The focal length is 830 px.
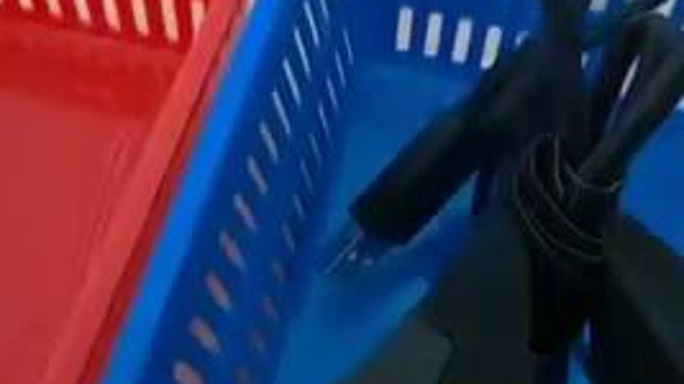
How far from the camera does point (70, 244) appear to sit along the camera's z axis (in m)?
0.187

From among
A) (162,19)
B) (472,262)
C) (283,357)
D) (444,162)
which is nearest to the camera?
(472,262)

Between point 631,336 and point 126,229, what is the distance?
0.079 meters

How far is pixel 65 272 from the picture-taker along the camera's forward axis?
18.4 cm

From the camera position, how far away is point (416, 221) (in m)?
0.155

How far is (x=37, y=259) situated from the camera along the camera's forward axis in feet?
0.610

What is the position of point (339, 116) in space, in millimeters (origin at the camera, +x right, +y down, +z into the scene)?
(0, -17, 193)

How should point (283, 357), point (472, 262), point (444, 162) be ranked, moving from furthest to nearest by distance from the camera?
point (283, 357)
point (444, 162)
point (472, 262)

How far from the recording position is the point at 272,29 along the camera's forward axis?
0.144 metres

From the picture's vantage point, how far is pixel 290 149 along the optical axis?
0.531 ft

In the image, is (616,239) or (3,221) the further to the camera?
(3,221)

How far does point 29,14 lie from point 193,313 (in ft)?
0.364

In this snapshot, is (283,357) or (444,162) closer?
(444,162)

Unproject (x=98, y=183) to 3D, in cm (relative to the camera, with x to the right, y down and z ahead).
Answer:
(-5.2, -0.3, 19.3)

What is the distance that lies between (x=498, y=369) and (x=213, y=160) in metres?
0.076

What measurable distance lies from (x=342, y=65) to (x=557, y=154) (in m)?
0.096

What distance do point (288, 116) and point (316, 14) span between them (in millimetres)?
23

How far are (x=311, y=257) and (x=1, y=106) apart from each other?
80 mm

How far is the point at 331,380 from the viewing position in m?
0.173

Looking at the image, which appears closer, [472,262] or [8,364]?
[472,262]

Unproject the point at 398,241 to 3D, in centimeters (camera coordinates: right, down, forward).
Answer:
(1.1, 0.9, 15.9)

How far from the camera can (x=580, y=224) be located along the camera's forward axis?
3.75 inches

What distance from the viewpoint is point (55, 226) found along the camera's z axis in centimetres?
18.9
